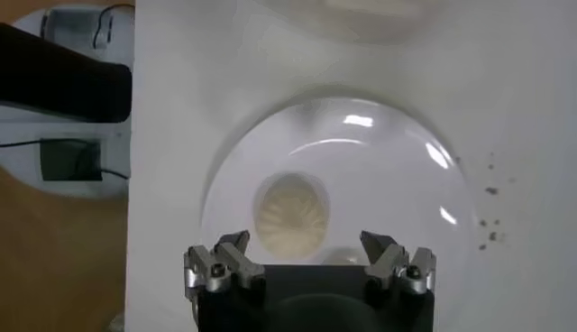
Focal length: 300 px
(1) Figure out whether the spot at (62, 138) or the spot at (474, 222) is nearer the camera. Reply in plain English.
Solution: In the depth comparison of the spot at (474, 222) and the spot at (62, 138), the closer one is the spot at (474, 222).
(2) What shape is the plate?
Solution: The plate is round.
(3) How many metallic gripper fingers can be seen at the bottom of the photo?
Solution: There are two gripper fingers.
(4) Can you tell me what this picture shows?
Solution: A robot gripper is held over a glossy white plate with a pale, round, ridged item on it, on a white table with a few small crumbs scattered to the right.
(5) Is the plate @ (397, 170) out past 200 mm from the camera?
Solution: yes
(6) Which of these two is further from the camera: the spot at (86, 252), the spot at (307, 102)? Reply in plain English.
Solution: Of the spot at (86, 252) and the spot at (307, 102), the one with the larger depth is the spot at (86, 252).
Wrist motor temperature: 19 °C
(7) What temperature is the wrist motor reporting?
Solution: 19 °C
